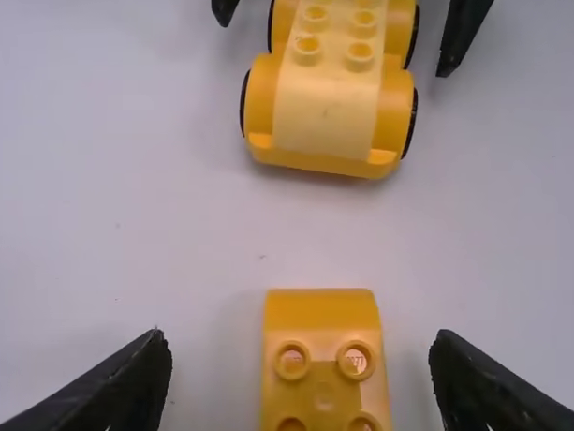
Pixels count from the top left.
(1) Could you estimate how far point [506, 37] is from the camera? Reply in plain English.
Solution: Roughly 7.1 in from the viewpoint.
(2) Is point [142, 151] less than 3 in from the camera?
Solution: No
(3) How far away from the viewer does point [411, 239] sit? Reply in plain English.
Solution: The camera is 5.2 in from point [411, 239].
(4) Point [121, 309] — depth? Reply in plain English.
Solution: Maybe 4.8 in.
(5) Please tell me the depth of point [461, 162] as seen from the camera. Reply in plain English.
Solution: 5.8 in.
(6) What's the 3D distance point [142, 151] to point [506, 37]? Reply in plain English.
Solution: About 7.3 in, straight-line.
